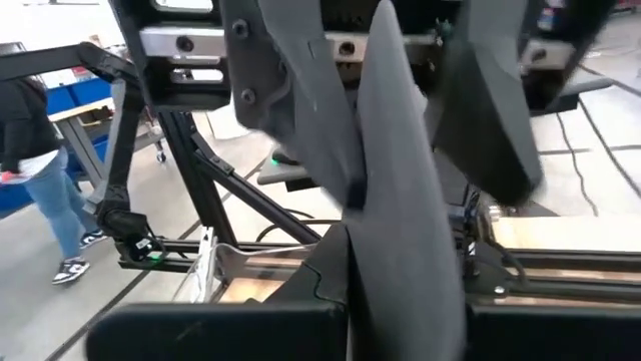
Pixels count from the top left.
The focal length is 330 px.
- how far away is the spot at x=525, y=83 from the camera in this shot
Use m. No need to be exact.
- 0.16 meters
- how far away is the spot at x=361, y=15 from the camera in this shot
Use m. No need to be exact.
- 0.12 meters
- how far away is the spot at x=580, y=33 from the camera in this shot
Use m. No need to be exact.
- 0.13 meters
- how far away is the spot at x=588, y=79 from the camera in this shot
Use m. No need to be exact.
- 0.68 meters
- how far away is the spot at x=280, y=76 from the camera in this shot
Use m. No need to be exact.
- 0.12 meters
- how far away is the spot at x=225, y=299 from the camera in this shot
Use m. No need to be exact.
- 0.53 meters
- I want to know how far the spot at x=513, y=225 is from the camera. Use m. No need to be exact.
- 0.54 meters
